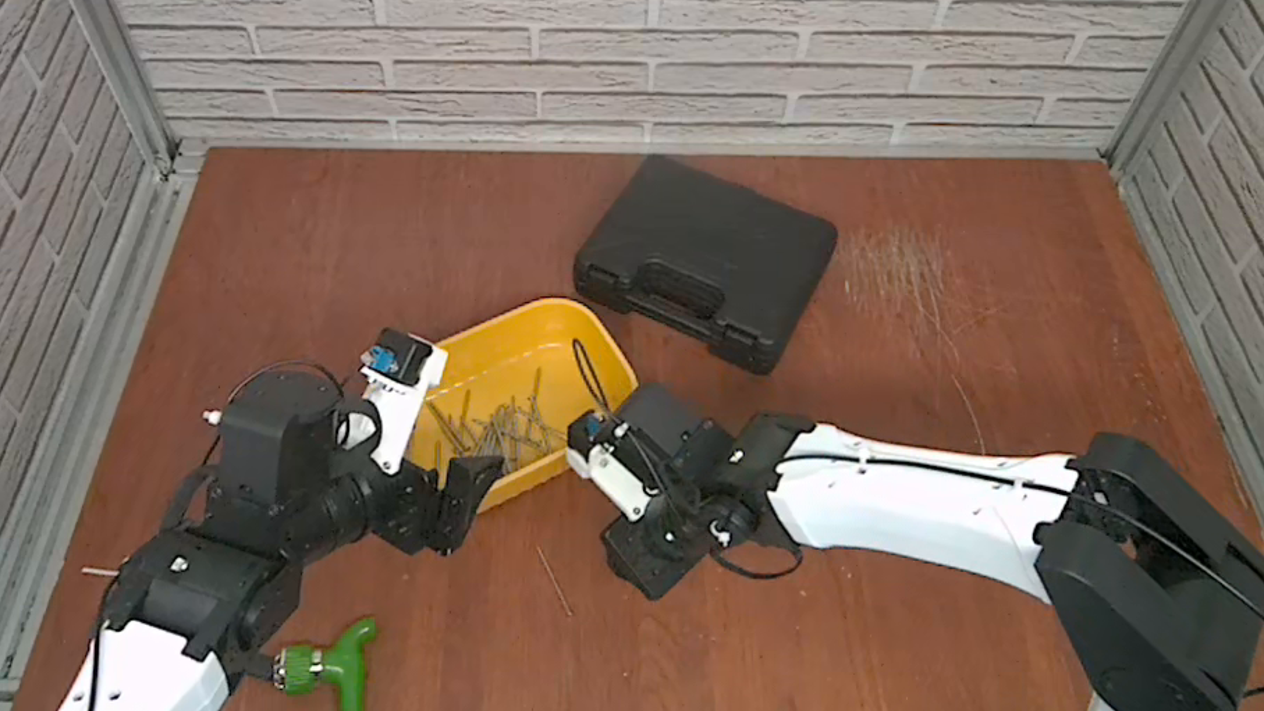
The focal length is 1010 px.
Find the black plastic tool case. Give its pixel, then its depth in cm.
(738, 267), 104.3 cm
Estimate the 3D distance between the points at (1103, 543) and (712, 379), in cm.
56.4
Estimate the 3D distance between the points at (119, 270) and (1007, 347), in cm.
99.4
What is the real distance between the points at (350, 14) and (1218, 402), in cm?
103.1
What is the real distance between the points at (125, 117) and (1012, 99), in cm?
105.9
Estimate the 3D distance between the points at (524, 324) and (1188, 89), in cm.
80.2
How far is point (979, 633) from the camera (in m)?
0.876
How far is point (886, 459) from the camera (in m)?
0.592
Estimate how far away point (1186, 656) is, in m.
0.466
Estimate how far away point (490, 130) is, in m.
1.253
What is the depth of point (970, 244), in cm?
115.1
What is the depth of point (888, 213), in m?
1.173
